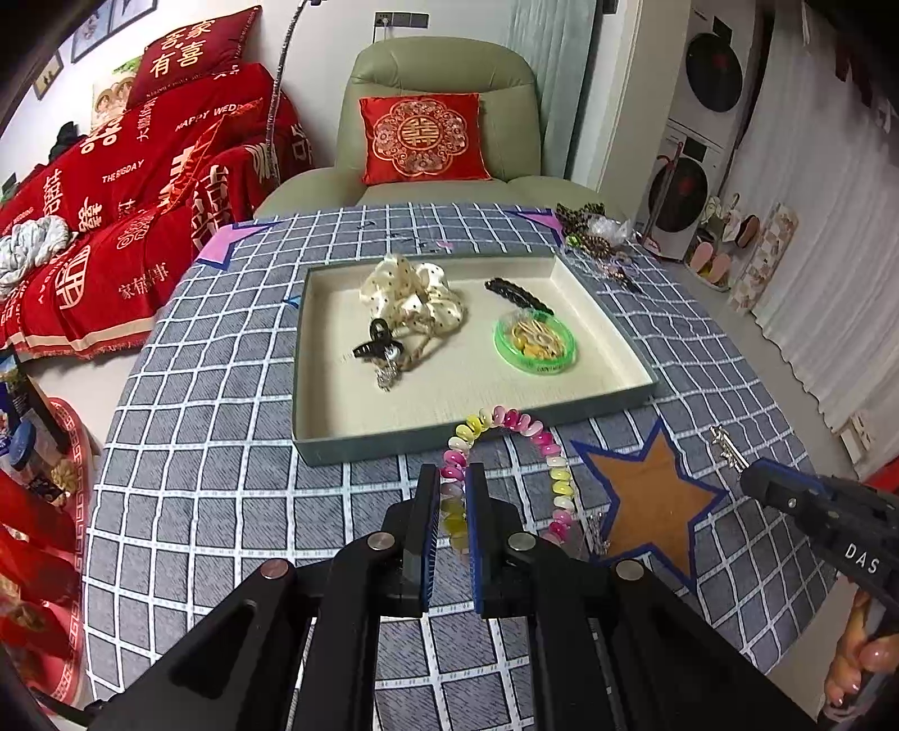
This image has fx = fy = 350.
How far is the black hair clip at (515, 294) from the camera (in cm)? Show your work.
Physical size ≈ 8.2 cm
Endpoints: (488, 279), (553, 315)
Size in the image = √((553 − 488)² + (315 − 279)²) = 74 px
Depth = focal length × physical size / size in the image = 350 × 8.2 / 74 = 38.8 cm
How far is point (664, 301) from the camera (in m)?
0.432
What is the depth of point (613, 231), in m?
0.475
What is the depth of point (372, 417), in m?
0.255
